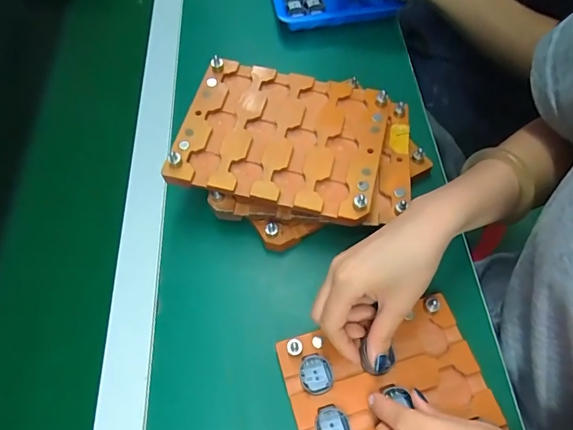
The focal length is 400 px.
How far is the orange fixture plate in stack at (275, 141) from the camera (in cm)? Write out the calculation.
Edge pixels: (182, 121), (379, 164)
Actual size ≈ 19.2 cm
Apparent size = √((379 - 182)² + (164 - 121)²) = 202 px
Distance = focal length · actual size / apparent size = 400 · 19.2 / 202 = 38.0 cm
